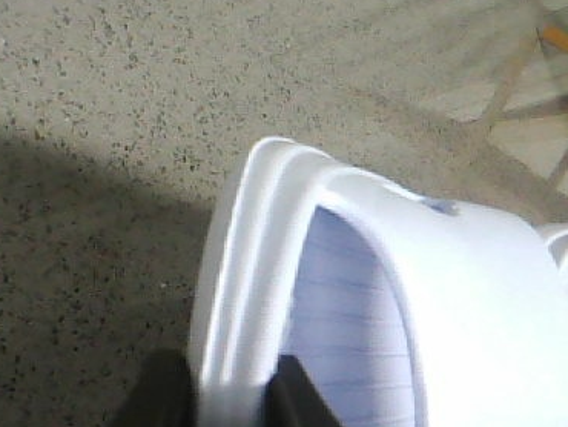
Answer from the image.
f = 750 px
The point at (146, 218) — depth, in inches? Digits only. 11.4
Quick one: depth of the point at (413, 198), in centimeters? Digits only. 17.7
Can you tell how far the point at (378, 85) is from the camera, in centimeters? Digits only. 50.8
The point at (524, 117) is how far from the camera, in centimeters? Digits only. 79.7
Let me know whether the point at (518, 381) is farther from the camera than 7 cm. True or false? true
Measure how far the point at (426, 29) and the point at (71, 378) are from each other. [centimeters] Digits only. 45.4
